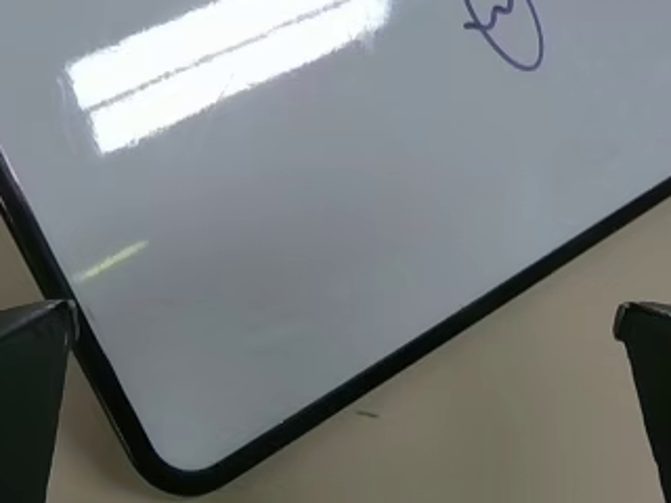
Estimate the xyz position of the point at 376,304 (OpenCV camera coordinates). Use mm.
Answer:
(9, 12, 180)

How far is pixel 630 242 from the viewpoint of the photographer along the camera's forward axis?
0.723 ft

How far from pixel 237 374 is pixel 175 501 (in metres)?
0.030

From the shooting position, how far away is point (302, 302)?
6.82 inches

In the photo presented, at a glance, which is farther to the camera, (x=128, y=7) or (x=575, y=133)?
(x=575, y=133)

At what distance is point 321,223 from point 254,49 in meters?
0.040

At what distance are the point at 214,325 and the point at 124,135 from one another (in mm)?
42

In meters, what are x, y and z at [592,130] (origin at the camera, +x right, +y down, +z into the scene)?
(0.064, -0.030, 0.211)

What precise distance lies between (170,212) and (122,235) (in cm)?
1.1

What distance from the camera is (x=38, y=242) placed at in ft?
0.502

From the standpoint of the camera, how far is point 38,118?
154 mm

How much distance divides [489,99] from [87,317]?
106 mm

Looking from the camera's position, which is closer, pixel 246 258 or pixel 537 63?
pixel 246 258

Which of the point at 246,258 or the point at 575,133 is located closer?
the point at 246,258

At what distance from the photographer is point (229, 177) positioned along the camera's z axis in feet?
0.556

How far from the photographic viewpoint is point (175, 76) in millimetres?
166

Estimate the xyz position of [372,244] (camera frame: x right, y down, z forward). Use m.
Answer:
(0.008, -0.002, 0.182)

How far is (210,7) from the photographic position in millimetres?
171

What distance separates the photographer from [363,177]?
0.182 m

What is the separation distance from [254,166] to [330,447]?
0.204ft

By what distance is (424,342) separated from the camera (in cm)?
18.3
